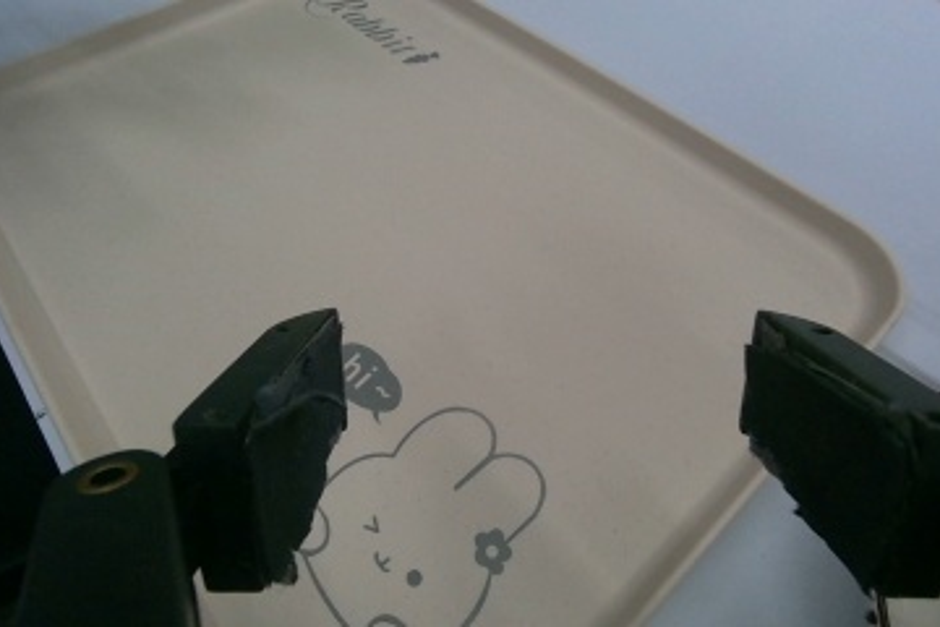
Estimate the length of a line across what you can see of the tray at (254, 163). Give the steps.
Physical size ≈ 33.4 cm
Edge pixels: (1, 312), (894, 312)
Size in pixels = 894 - 1 = 893 px
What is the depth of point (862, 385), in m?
0.07
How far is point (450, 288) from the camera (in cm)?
22.3
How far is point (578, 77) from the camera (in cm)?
29.1
